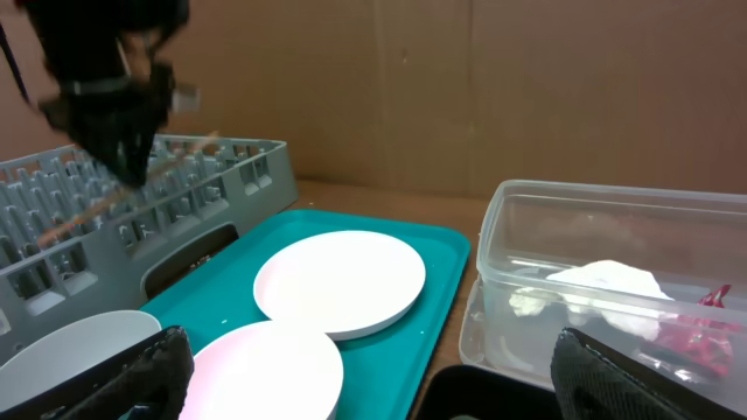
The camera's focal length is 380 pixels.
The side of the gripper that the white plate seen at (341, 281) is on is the left.
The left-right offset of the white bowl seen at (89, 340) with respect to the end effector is 246 mm left.
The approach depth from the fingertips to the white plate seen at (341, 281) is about 283 mm.
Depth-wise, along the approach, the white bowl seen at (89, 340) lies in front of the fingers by 176 mm.
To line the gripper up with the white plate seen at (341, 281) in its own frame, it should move 34 mm left and 182 mm down.
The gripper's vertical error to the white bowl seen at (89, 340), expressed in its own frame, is 169 mm down.
